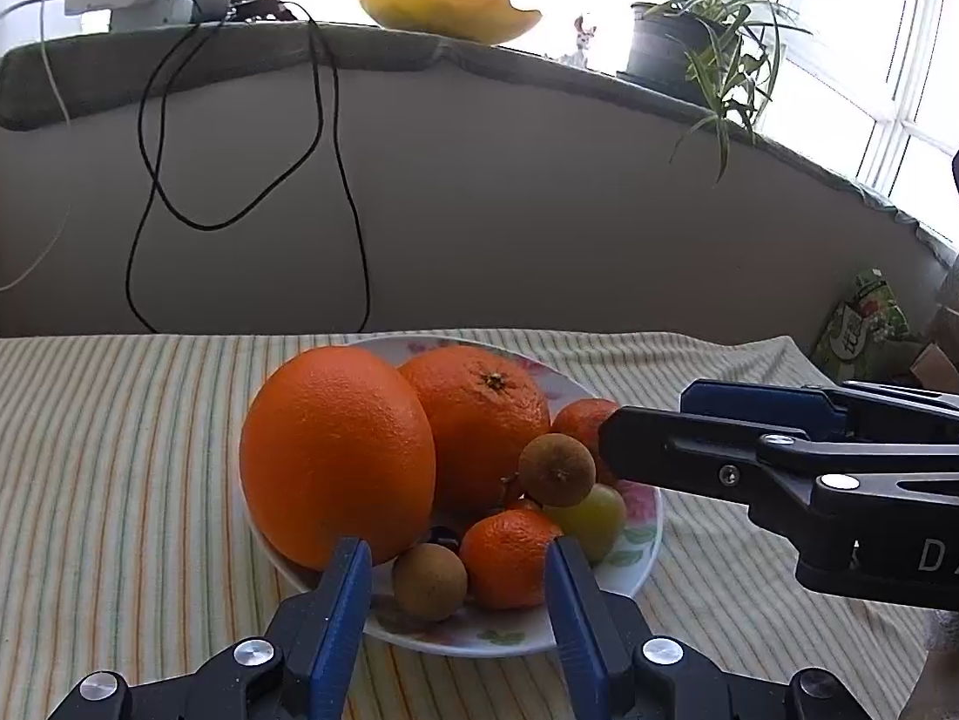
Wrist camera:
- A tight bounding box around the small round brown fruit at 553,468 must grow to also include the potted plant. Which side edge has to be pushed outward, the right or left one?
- right
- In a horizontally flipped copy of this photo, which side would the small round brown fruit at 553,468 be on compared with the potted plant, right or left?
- right
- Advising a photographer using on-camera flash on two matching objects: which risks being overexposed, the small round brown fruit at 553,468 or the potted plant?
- the small round brown fruit
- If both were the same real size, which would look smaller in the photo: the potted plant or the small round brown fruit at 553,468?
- the potted plant
